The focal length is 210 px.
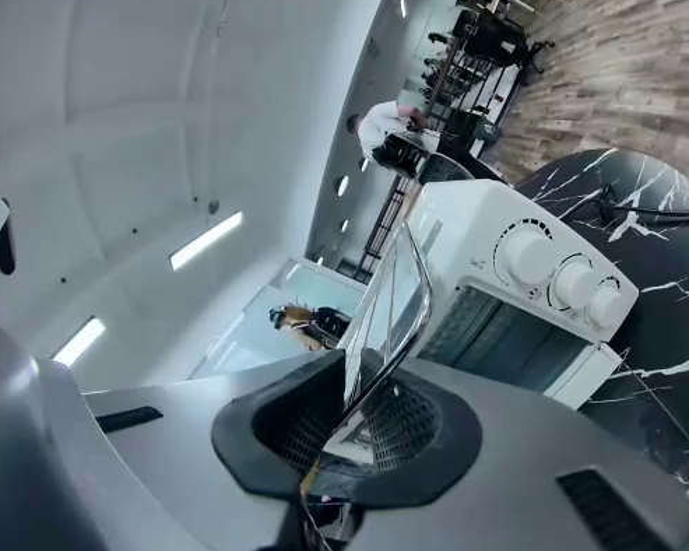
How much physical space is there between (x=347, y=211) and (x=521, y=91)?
380.2 centimetres

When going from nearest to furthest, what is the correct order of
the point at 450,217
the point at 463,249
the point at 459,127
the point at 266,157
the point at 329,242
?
1. the point at 463,249
2. the point at 450,217
3. the point at 459,127
4. the point at 266,157
5. the point at 329,242

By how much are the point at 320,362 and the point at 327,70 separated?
353.6 centimetres

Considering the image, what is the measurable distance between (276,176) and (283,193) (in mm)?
340

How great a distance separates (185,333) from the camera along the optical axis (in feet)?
9.148

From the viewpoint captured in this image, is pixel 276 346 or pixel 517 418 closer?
pixel 517 418

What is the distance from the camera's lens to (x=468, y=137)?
2.334 m

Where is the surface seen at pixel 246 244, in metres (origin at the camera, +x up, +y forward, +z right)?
(0.584, 3.898, -1.917)

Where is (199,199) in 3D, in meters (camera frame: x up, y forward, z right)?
(1.132, 2.804, -2.289)

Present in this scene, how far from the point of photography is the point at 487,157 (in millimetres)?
2060

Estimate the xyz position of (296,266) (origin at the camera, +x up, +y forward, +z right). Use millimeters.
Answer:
(177, 4312, -981)

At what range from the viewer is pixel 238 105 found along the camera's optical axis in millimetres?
2290

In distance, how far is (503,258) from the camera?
0.129m

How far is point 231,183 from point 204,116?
46.84 inches

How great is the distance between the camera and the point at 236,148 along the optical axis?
2.767 metres

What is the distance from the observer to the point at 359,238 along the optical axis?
15.357 feet

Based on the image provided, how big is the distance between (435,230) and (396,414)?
0.163 metres

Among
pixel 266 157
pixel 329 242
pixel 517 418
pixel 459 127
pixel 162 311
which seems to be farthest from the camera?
pixel 329 242

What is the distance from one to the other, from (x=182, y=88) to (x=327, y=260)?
4.177 meters

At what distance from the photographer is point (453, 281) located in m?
0.145

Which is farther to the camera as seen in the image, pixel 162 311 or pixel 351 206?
pixel 351 206

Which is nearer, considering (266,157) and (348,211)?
(266,157)

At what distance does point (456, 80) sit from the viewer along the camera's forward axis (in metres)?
2.343
